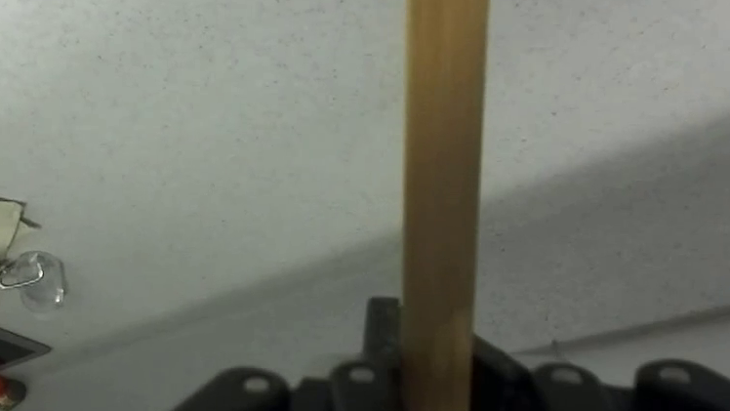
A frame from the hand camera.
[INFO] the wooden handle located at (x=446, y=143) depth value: 118 millimetres
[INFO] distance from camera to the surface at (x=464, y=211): 122 millimetres
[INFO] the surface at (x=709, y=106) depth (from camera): 462 millimetres
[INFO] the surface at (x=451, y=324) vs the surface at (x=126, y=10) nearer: the surface at (x=451, y=324)
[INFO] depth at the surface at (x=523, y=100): 451 millimetres
